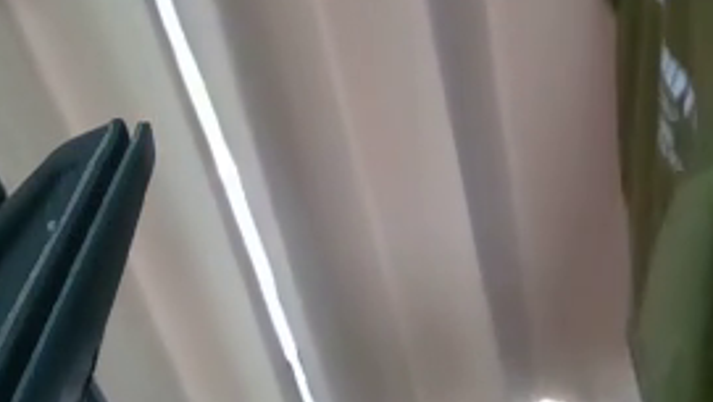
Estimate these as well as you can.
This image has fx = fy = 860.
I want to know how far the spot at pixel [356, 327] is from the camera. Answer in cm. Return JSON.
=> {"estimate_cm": 92.7}
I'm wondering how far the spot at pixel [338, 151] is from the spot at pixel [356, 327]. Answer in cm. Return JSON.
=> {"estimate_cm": 22.5}
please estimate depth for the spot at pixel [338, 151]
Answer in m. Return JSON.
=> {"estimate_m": 0.794}
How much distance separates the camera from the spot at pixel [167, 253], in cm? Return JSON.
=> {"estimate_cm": 83.1}
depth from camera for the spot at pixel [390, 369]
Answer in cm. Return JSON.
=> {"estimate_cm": 101.0}
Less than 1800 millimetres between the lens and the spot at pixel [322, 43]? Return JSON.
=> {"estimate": true}
